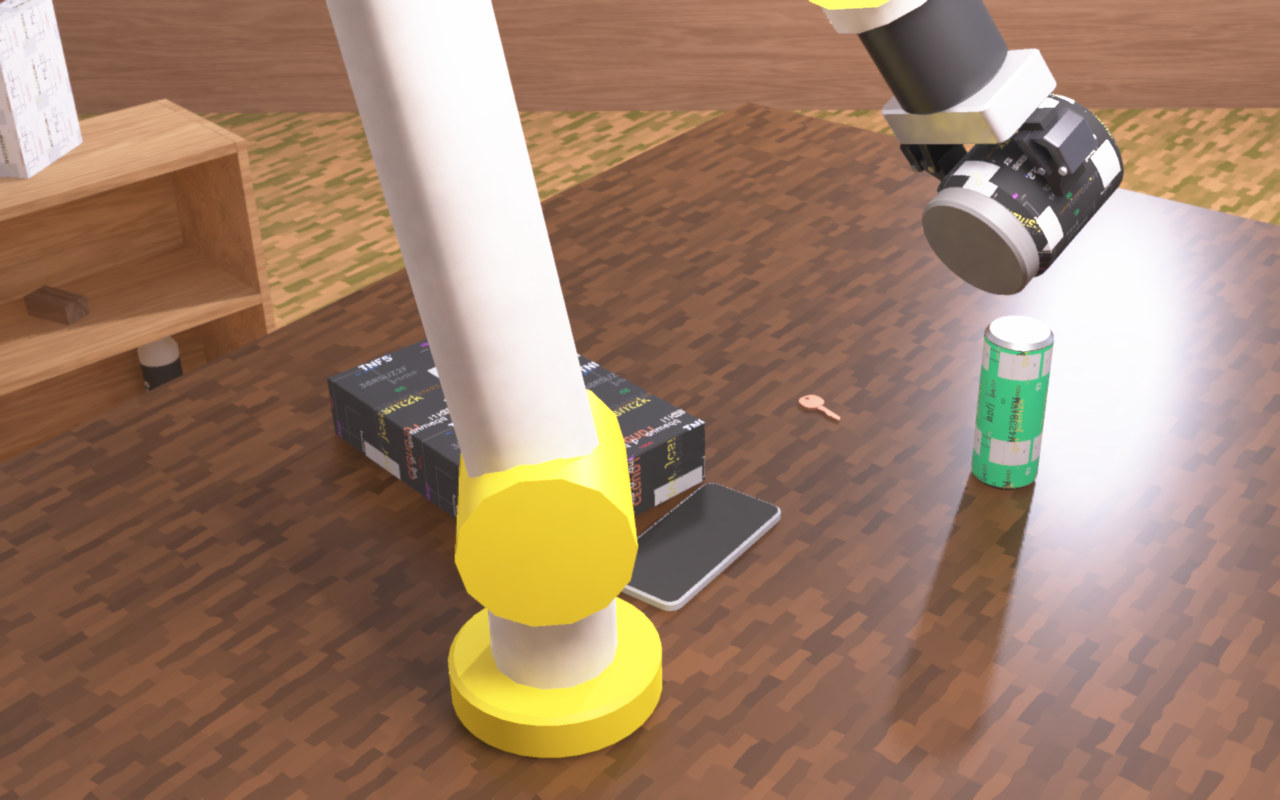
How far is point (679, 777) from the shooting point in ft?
3.181

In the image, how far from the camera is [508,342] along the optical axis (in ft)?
2.838

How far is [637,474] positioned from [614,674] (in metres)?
0.233

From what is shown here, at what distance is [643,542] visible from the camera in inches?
46.28

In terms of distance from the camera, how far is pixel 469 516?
2.952 ft

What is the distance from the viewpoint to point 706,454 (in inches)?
51.07

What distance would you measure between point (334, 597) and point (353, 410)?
208 mm

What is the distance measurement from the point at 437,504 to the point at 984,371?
1.465 ft

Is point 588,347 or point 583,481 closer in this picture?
point 583,481

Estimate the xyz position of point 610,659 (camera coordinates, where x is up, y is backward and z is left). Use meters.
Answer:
(-0.170, -1.011, 0.019)

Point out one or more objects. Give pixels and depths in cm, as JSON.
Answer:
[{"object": "key", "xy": [816, 405], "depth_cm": 135.7}, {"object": "phone", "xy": [696, 544], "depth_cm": 117.2}]

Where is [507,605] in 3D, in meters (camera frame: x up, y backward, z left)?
(-0.125, -0.934, 0.080)

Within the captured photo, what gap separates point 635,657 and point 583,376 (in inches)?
13.62

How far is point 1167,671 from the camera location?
1.045 meters

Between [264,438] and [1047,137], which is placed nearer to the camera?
[1047,137]

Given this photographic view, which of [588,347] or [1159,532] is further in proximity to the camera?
[588,347]

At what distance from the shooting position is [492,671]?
100.9 cm

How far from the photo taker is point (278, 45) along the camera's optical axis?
15.514ft
